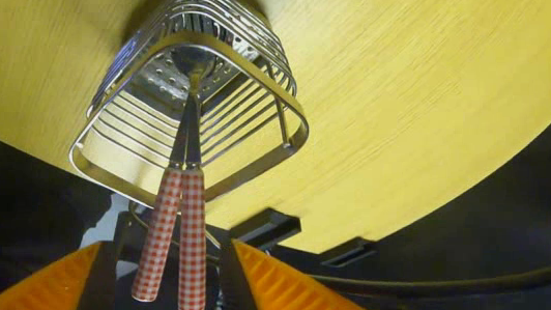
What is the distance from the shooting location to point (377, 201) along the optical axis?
1.217ft

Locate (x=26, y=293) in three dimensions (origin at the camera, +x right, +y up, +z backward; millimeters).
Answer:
(-73, -55, -78)

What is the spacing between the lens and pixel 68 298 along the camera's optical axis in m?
0.084

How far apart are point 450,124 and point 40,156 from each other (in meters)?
0.395

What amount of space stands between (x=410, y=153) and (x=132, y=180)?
27.3 centimetres

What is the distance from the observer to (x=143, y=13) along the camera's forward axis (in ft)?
0.592

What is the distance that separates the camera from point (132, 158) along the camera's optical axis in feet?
0.937

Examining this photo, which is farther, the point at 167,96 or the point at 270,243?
the point at 270,243

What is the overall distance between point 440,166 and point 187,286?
0.294 meters

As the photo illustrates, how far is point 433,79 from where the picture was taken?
243 mm

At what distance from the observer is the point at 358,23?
0.660 ft

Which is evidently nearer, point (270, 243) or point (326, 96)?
point (326, 96)

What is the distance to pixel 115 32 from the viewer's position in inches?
7.37

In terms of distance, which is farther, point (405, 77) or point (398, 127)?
point (398, 127)

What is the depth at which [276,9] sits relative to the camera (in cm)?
18.9

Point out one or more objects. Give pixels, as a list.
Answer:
- wire holder (191,88)

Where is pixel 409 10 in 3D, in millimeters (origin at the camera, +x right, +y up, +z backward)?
(97, 102, -196)

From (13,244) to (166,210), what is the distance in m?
0.322
